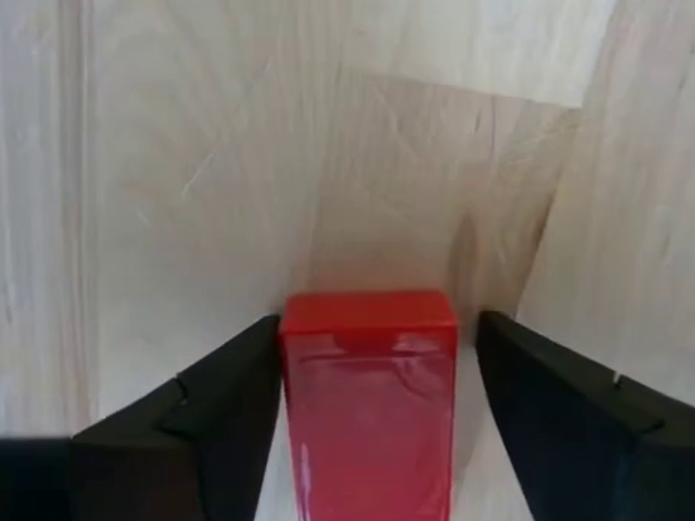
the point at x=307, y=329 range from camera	0.089 m
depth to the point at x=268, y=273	0.099 m
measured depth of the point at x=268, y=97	0.086 m
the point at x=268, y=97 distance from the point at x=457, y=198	0.040 m
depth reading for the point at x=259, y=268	0.099 m
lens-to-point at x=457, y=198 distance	0.093 m
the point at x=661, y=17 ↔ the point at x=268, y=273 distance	0.084 m
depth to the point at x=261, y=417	0.085 m
